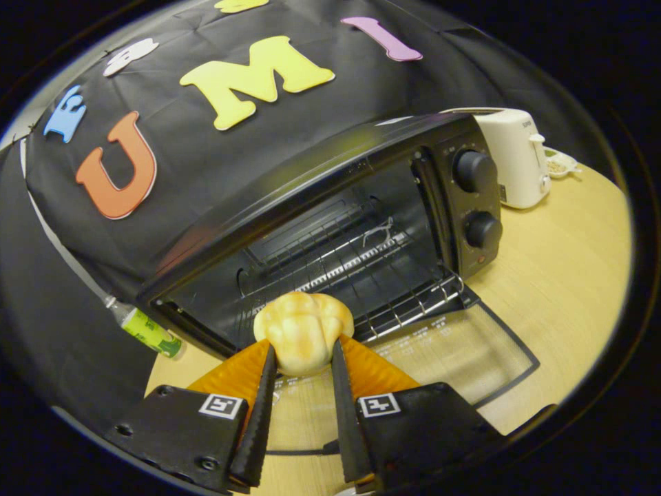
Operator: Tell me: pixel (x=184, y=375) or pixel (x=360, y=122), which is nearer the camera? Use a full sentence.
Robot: Between pixel (x=184, y=375) and pixel (x=360, y=122), the lens is nearest to pixel (x=184, y=375).
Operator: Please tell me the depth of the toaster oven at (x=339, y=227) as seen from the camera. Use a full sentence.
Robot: The depth at the toaster oven at (x=339, y=227) is 38.7cm.
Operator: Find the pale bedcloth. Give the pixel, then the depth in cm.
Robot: The camera can't see the pale bedcloth from here.
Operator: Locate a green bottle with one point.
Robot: (x=147, y=329)
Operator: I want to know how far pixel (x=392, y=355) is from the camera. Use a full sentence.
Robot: Along the camera's viewing axis, pixel (x=392, y=355) is 19.8cm out.
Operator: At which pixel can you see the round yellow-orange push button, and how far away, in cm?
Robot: I'd need a view that shows the round yellow-orange push button, and this one doesn't.
